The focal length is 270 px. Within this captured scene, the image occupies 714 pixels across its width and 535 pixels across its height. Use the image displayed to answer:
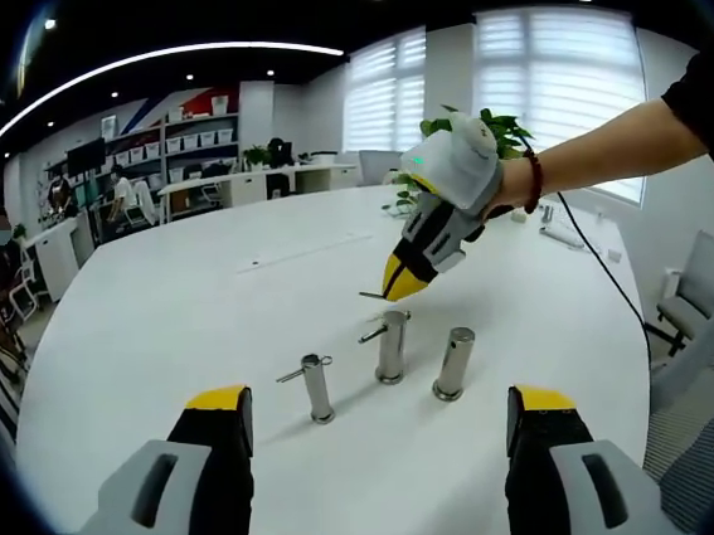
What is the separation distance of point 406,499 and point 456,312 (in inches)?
9.25

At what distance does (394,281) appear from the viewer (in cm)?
28.7

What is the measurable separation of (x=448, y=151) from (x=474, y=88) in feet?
9.265

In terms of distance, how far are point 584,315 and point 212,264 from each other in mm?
637

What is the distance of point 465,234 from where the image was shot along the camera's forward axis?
0.228m

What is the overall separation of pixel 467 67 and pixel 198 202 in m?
4.320

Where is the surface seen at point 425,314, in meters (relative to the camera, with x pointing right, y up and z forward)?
(0.082, -0.056, 0.312)

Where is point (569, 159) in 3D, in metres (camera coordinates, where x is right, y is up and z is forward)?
(0.204, 0.108, 0.181)

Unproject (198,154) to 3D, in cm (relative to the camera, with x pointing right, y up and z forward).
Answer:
(-298.1, 210.5, 398.9)

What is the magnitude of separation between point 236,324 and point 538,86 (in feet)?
9.023

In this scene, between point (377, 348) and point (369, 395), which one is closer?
point (369, 395)

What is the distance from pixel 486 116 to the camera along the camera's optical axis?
2.187ft

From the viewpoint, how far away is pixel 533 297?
33.7 centimetres

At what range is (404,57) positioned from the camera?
273.4 cm

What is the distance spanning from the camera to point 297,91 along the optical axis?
16.073 ft

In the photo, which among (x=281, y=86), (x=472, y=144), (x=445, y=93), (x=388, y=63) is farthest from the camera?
(x=281, y=86)

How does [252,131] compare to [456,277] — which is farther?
[252,131]

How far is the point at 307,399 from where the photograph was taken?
19.9 cm

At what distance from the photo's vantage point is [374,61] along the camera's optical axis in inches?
125.86

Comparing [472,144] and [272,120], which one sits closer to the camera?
[472,144]

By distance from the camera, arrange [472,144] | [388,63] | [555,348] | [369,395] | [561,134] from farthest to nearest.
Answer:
[388,63] > [561,134] > [555,348] > [369,395] > [472,144]

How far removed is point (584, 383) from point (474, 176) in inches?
9.40

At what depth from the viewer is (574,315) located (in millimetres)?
286
